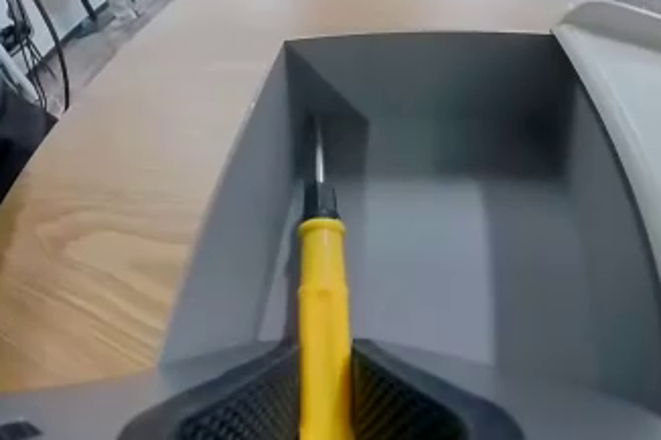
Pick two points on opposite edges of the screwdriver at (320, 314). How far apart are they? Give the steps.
True size ~ 2.0 cm
Edge pixels: (296, 316), (349, 313)
Size in the image = sqrt((349 - 296)**2 + (316 - 313)**2) = 53 px
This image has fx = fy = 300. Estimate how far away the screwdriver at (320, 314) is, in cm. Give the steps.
Distance from the camera = focal length * true size / size in the image = 300 * 2.0 / 53 = 11.3 cm
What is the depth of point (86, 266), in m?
0.143
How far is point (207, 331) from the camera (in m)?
0.100
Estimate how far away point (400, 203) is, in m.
0.138
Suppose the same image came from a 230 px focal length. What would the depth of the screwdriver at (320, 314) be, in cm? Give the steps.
Distance from the camera = focal length * true size / size in the image = 230 * 2.0 / 53 = 8.7 cm
